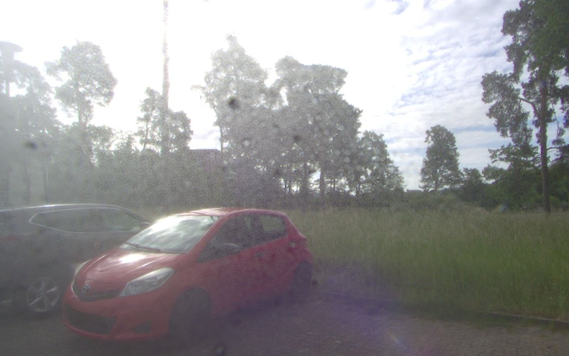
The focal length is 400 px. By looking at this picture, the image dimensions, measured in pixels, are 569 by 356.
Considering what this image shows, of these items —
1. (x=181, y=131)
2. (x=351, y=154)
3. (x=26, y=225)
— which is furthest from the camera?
(x=181, y=131)

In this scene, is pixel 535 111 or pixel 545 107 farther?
pixel 535 111

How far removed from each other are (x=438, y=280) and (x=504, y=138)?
40.9 metres

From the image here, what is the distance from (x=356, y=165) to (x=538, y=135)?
19.2 metres

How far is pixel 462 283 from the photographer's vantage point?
6.32 metres

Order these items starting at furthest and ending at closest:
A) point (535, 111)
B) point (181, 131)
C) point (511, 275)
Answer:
1. point (181, 131)
2. point (535, 111)
3. point (511, 275)

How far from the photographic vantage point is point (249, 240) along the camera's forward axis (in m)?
5.70

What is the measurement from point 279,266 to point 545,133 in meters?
40.2

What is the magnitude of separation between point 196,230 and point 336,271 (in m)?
3.01

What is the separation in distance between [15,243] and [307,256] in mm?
4231

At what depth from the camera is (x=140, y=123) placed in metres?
72.2

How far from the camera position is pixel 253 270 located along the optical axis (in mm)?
5344

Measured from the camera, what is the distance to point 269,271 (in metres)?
5.68

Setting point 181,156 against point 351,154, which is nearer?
point 351,154

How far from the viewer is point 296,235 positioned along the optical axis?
6591mm

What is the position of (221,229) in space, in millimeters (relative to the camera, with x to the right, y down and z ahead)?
(-803, 632, 5099)

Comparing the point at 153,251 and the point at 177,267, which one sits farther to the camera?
the point at 153,251

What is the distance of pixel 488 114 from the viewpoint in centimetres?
4250

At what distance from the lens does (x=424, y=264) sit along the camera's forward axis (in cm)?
681

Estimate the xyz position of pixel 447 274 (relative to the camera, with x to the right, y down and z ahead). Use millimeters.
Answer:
(2596, 1490, 6405)

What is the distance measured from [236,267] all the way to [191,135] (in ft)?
213

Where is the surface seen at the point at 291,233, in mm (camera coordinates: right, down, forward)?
(109, 866, 6474)

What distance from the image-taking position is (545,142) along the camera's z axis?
124ft
